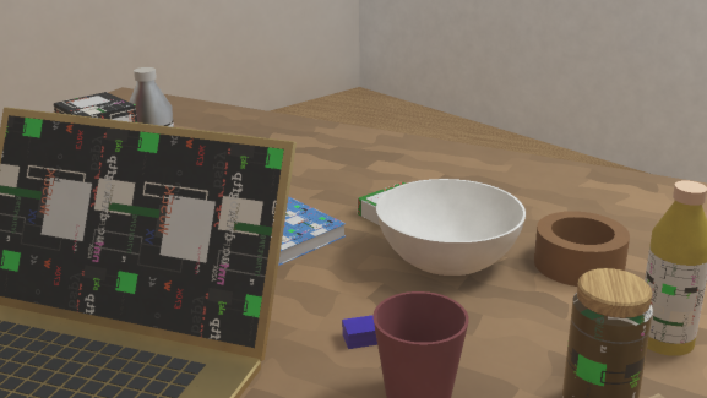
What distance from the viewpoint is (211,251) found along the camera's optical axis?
32.12 inches

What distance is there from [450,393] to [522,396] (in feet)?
0.248

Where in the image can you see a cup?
(415, 364)

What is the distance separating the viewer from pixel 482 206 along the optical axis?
1.038 meters

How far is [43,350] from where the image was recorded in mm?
810

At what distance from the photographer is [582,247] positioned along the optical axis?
92.2cm

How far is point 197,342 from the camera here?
2.676 ft

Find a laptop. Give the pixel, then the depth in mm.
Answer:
(86, 310), 857 mm

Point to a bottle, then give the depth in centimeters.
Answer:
(679,271), 76.9 centimeters

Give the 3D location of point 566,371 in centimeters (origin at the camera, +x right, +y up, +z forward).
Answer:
(19.6, -15.8, 72.5)

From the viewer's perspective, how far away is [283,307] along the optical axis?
0.901 meters

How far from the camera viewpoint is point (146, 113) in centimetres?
111.8

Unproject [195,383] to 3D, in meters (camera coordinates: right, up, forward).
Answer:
(-0.150, -0.175, 0.760)

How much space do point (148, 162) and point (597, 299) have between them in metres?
0.477

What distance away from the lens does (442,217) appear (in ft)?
3.449
